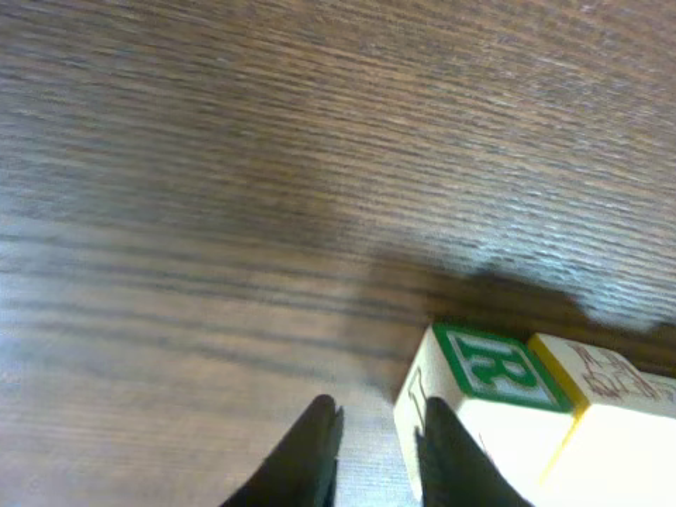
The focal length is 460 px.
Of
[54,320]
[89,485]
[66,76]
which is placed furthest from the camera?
[89,485]

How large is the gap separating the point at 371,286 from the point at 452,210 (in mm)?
28

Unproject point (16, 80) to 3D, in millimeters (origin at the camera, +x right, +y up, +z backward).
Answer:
(-61, 33, -92)

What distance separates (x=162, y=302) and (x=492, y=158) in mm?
85

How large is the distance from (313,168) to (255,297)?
0.04 meters

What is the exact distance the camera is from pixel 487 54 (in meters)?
0.10

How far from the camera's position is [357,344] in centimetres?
12.1

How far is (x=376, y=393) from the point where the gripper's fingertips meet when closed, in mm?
34

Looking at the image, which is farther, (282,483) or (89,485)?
(89,485)

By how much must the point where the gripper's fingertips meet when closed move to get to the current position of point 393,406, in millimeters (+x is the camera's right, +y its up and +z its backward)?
(8, -9, -36)

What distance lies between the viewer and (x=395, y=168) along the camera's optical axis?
4.05 inches

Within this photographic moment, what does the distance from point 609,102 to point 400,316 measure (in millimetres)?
72

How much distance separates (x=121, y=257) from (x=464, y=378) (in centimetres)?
8.1

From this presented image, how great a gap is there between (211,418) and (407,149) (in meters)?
0.09

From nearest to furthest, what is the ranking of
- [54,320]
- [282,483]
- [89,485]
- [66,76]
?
[282,483] → [66,76] → [54,320] → [89,485]

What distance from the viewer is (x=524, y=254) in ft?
0.38

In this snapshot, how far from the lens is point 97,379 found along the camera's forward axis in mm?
120

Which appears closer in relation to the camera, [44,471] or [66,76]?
[66,76]

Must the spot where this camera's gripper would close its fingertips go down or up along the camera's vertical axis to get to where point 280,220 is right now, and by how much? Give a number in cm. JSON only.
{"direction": "up", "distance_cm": 4.2}

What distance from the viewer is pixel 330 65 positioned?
0.308 feet

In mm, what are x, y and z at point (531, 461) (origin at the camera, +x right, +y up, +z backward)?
(42, -45, -95)

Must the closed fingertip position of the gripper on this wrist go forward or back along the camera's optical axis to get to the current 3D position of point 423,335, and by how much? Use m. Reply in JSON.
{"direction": "forward", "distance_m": 0.027}

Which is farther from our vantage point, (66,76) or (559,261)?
(559,261)

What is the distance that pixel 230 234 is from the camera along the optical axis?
107 mm

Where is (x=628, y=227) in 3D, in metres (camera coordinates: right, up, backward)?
(0.076, 0.007, -0.113)

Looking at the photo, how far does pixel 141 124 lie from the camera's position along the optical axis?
0.10m

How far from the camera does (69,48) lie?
9.0 centimetres
